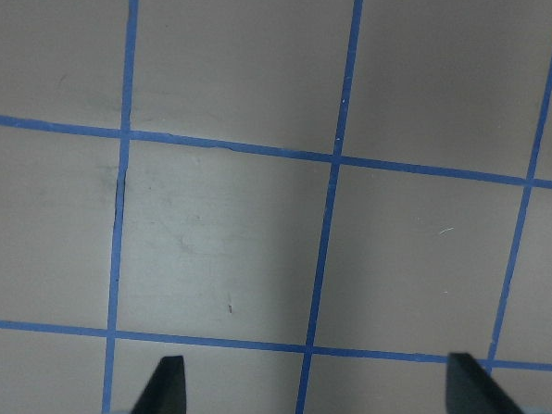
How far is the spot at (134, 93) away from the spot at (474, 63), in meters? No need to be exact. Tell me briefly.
A string stretched from the spot at (134, 93) to the spot at (474, 63) would measure 0.39 m.
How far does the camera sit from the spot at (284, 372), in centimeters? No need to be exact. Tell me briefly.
Looking through the camera, the spot at (284, 372) is about 54 cm away.
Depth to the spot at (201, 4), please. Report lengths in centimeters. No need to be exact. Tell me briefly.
The estimated depth of the spot at (201, 4) from the camera is 46 cm.
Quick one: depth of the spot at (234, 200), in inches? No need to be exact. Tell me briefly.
The range from the camera to the spot at (234, 200) is 20 in.
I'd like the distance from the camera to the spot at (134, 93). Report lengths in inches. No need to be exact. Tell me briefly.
The camera sees the spot at (134, 93) at a depth of 19 in.
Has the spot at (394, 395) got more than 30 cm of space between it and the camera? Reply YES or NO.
YES
